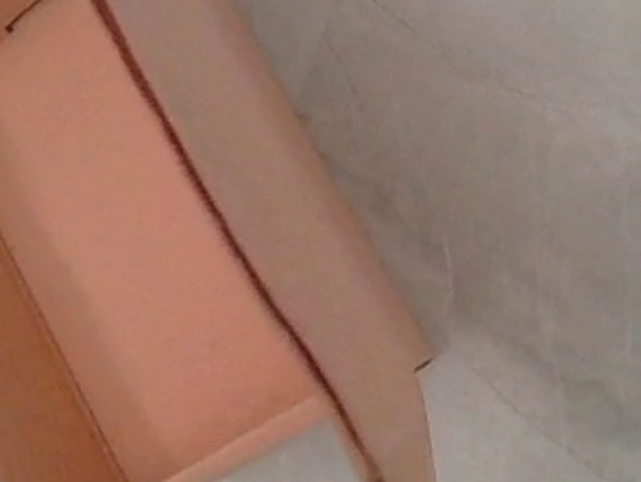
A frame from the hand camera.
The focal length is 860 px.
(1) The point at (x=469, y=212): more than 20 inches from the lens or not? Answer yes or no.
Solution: no
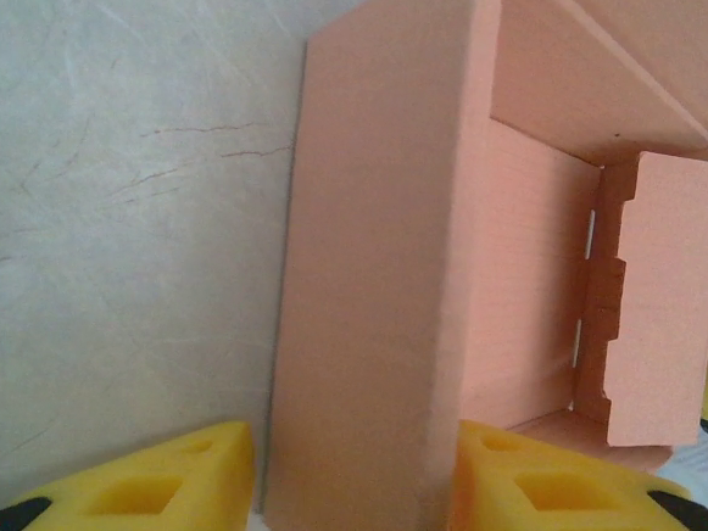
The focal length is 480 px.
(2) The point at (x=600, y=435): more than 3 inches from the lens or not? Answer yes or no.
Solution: yes
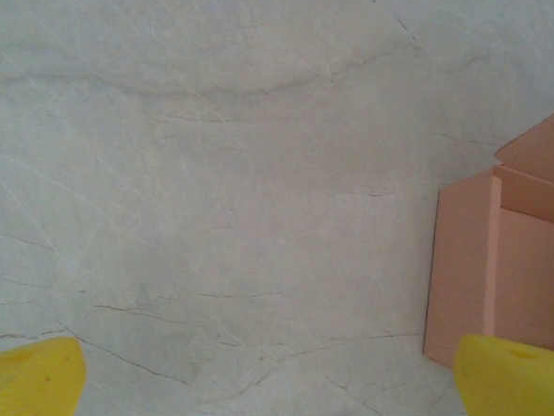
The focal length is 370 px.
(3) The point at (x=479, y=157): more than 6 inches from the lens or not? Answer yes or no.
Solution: yes
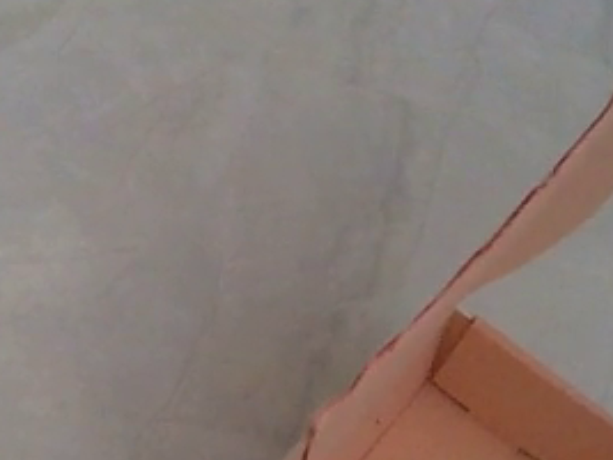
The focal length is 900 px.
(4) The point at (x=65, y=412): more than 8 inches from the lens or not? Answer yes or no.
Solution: yes
